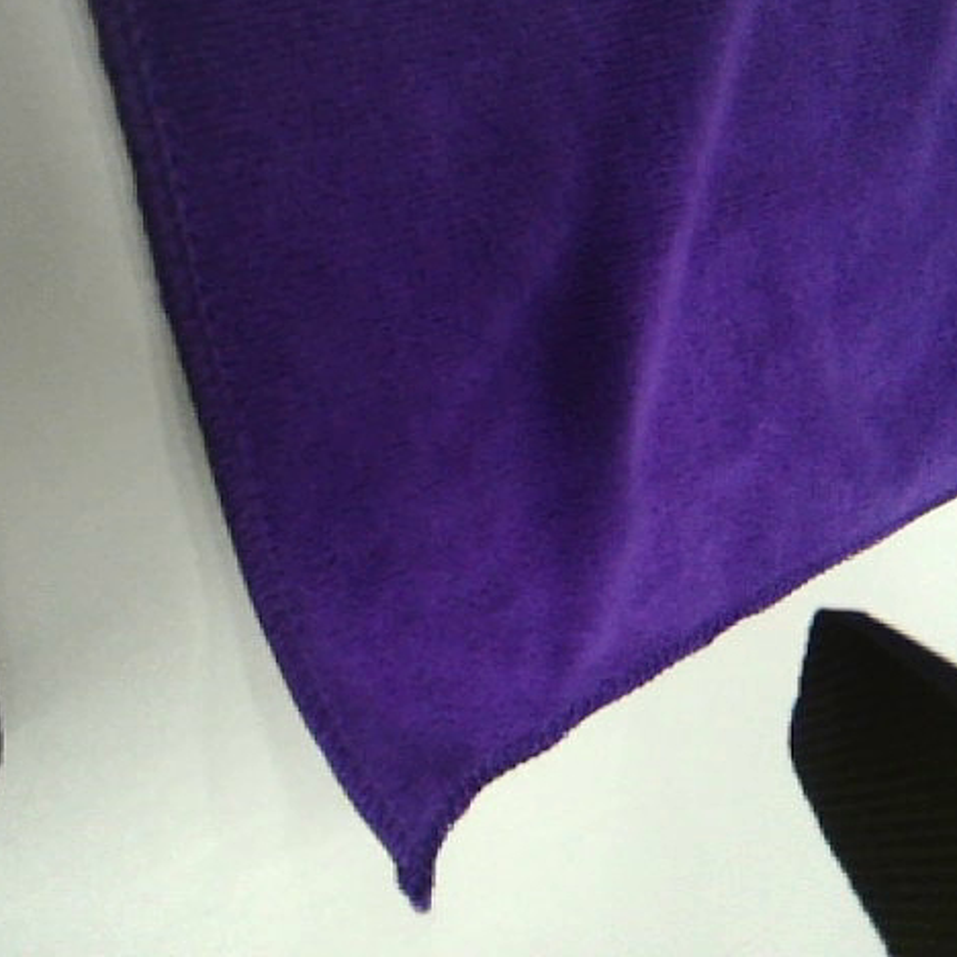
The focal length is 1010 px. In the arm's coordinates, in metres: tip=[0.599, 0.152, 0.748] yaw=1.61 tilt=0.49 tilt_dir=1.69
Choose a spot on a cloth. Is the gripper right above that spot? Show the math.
Cloth: pixel (596, 301)
Going straight down, the gripper lands at: (301, 588)
Offset right in the picture ≈ 0.050 m
Offset up in the picture ≈ 0.036 m
Picture right, in the arm's axes = (cos(yaw), sin(yaw)) = (cos(1.61), sin(1.61)) = (-0.039, 0.999)
Picture up, in the arm's axes = (-sin(yaw), cos(yaw)) = (-0.999, -0.039)
Move = offset right × picture right + offset up × picture up = 0.050 × (-0.039, 0.999) + 0.036 × (-0.999, -0.039) = (-0.038, 0.049) m
New position = tip + move = (0.599, 0.152) + (-0.038, 0.049) = (0.561, 0.201) m
Length of the move = √((-0.038)² + 0.049²) = 0.062 m
Lined up (within 0.02 m)? 0.062 ≥ 0.02, so no
